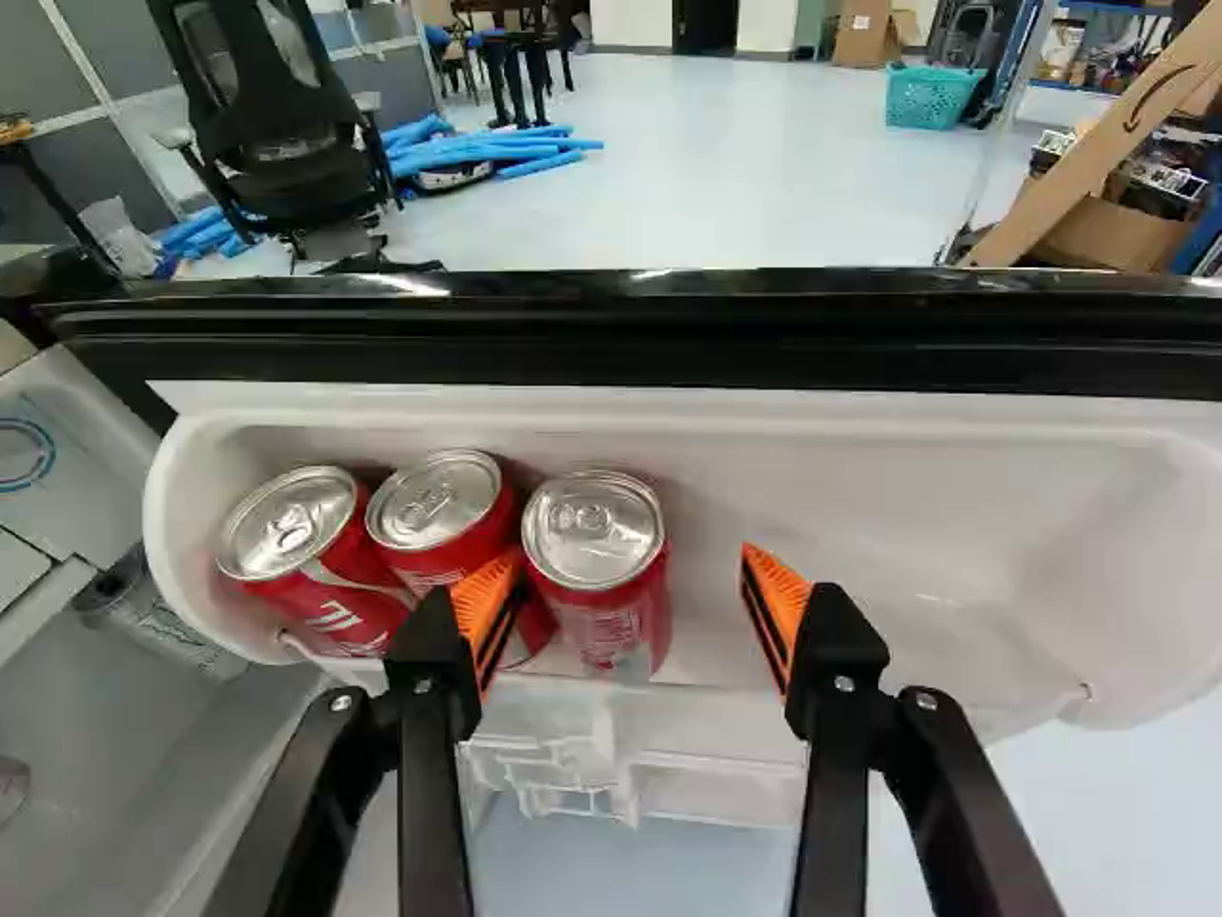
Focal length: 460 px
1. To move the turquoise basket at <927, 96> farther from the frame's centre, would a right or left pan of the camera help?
left
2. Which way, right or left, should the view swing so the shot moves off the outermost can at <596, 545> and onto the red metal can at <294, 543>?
left
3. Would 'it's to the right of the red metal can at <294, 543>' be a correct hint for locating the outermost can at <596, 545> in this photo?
yes
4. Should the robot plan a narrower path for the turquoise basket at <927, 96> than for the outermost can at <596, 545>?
no
